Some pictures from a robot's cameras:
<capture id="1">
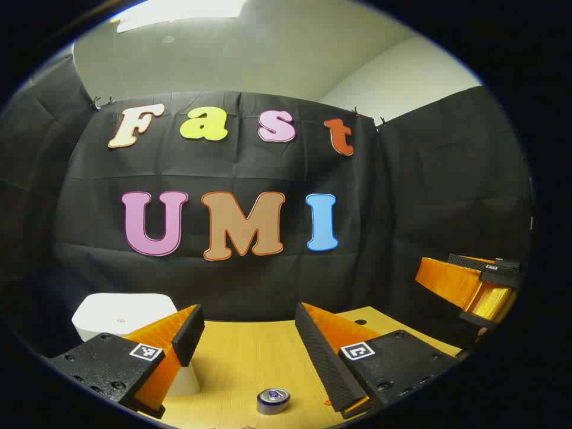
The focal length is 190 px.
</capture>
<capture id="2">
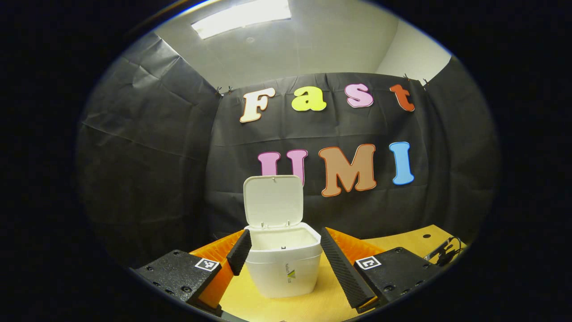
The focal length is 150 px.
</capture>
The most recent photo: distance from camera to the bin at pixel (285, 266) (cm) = 25
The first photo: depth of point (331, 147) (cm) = 88
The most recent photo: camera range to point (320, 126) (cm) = 81
